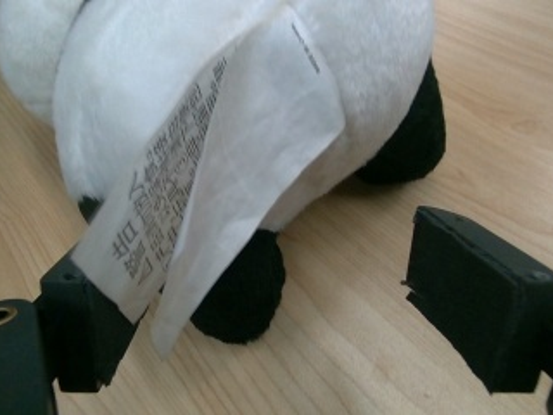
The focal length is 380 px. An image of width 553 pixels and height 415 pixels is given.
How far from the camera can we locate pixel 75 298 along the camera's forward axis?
2.41 inches

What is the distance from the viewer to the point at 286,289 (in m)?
0.179

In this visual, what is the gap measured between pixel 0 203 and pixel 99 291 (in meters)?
0.205

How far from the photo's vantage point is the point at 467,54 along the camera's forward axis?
0.275m

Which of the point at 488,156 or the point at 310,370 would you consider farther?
the point at 488,156

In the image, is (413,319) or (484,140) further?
(484,140)

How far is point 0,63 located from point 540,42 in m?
0.340

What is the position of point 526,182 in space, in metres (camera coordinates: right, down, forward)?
(0.133, -0.013, 0.210)

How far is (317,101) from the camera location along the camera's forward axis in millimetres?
96

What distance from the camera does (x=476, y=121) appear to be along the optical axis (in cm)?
23.7

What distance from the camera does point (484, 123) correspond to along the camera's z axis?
236mm

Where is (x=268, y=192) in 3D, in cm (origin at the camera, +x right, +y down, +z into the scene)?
(-0.2, -0.4, 10.0)

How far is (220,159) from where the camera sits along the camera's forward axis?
9.2 cm

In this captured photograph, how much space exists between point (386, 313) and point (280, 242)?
0.060 meters

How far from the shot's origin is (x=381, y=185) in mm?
208

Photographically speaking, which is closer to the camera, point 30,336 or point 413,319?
point 30,336

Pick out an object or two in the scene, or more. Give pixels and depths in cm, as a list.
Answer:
- care tag (220,165): 9.2 cm
